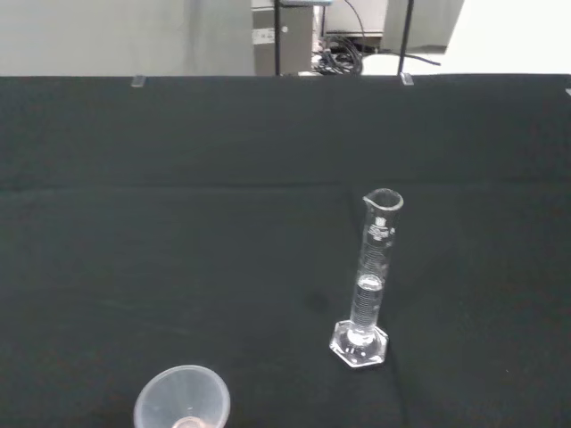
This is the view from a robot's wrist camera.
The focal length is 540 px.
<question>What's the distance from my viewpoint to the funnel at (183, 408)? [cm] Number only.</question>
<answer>40.0</answer>
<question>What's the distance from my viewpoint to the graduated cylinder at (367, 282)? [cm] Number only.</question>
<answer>49.8</answer>
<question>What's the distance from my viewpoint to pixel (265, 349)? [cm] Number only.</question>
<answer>56.7</answer>
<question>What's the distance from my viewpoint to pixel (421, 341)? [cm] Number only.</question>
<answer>58.1</answer>
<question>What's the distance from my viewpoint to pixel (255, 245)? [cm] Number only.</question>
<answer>68.5</answer>
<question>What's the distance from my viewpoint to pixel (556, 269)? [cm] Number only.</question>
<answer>66.8</answer>
